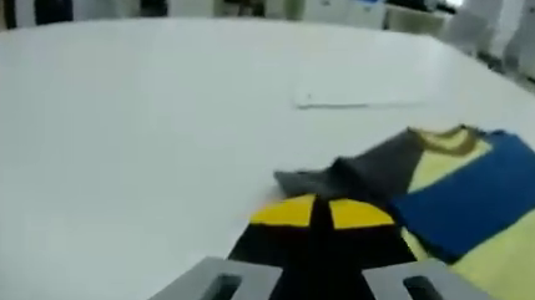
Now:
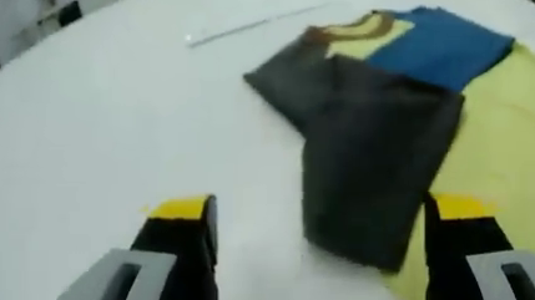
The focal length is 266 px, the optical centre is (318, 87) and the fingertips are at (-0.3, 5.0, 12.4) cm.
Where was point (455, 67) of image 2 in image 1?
[516, 198]
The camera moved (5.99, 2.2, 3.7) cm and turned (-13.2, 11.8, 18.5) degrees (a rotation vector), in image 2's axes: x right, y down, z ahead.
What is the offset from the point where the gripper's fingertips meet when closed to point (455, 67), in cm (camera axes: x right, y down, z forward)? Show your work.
In image 1: (516, 198)
Lens distortion: too large to triangulate
Depth ≈ 26.2 cm
Right of the camera ≈ 14.9 cm
Down from the camera ≈ -2.2 cm
Offset = (right, down, depth) − fingertips = (14.9, -2.2, 26.2) − (-0.3, 5.0, 12.4) = (15.2, -7.2, 13.8) cm
If I closed now, would that point be between the fingertips? no
